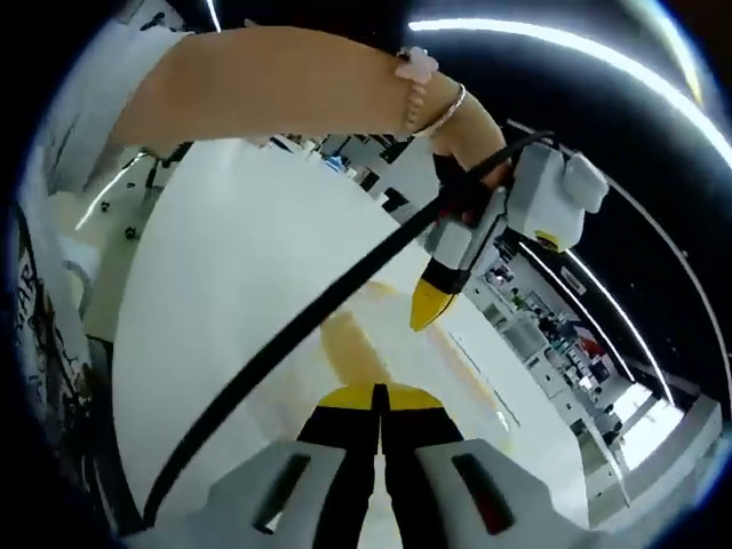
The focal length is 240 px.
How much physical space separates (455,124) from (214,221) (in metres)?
0.30

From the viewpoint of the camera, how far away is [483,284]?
257.8cm

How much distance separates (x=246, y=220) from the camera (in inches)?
12.70

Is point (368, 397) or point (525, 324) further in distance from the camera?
point (525, 324)

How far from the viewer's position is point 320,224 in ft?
1.74

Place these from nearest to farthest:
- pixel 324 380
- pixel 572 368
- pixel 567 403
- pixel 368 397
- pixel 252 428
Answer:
pixel 368 397
pixel 252 428
pixel 324 380
pixel 567 403
pixel 572 368

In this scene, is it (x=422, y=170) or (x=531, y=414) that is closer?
(x=531, y=414)

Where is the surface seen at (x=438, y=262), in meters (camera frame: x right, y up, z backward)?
(0.046, 0.012, -0.182)

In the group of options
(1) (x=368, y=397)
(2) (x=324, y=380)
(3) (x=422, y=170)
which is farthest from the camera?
(3) (x=422, y=170)

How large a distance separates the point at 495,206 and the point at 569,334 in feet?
18.10

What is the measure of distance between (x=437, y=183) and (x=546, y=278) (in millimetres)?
3496

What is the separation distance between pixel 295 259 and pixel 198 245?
154 mm

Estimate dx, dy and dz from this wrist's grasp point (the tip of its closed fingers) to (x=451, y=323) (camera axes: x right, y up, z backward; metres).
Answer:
(0.187, -0.068, -0.503)

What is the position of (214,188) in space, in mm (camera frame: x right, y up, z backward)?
(-272, 149, -313)

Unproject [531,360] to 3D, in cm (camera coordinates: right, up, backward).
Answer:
(137.2, -74.6, -176.6)

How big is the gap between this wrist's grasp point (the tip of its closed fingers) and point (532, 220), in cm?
13.1

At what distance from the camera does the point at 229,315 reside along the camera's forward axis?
186 mm

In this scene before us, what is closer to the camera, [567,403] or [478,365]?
[478,365]

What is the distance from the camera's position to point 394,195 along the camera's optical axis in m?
2.88

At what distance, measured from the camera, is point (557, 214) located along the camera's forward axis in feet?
0.41

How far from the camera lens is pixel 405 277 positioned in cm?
65.8

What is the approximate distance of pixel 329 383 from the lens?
0.20m

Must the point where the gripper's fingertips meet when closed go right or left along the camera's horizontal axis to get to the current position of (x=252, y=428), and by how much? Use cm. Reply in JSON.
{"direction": "left", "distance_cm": 9.7}

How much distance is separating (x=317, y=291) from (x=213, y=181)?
0.917 ft

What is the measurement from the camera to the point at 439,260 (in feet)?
0.54

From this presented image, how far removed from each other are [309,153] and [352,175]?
15.45 inches

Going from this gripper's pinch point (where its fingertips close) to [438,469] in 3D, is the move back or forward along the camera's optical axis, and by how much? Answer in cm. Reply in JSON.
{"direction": "back", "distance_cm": 7.9}
